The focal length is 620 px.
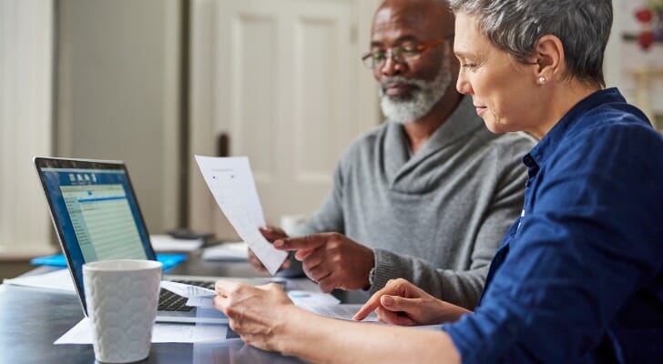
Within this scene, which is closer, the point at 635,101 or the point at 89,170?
the point at 89,170

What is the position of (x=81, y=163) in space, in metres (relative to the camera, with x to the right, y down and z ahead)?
(-0.46, -0.03, 1.13)

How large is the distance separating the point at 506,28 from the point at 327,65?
2.40m

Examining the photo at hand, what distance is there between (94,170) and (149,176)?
5.87 feet

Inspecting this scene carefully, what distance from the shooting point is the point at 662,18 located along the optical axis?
316 centimetres

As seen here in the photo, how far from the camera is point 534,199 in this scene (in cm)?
74

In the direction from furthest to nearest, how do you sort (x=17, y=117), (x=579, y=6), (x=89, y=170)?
(x=17, y=117), (x=89, y=170), (x=579, y=6)

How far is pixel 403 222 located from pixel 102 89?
186cm

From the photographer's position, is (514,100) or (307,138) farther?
(307,138)

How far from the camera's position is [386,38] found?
5.29 feet

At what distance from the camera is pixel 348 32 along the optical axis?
123 inches

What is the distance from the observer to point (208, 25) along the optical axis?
3.06 m

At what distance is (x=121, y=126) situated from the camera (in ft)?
9.43

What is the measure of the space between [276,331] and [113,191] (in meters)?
0.66

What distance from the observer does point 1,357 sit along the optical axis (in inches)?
29.5

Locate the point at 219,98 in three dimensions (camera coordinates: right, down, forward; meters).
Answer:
(-0.55, -0.41, 3.05)

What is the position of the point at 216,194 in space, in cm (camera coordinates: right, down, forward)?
(-19, 2, 101)

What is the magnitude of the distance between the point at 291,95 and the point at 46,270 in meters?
1.85

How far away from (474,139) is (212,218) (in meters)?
1.81

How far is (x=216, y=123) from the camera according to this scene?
3.06 metres

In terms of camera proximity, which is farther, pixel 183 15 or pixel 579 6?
pixel 183 15

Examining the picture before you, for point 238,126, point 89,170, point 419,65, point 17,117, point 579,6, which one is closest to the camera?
point 579,6

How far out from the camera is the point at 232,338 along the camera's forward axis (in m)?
0.84
